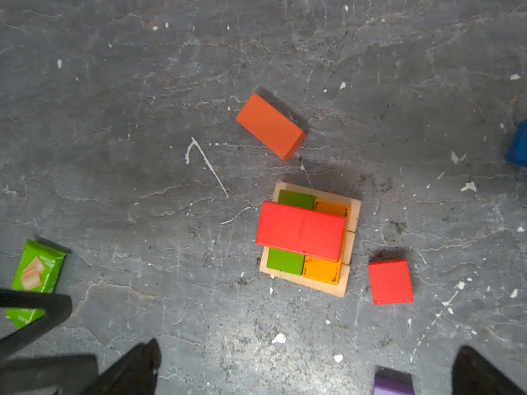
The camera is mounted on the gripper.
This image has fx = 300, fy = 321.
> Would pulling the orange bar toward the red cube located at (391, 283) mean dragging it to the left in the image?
no
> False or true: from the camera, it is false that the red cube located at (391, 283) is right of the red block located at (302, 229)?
false
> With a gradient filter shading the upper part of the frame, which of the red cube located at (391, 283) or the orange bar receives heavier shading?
the orange bar
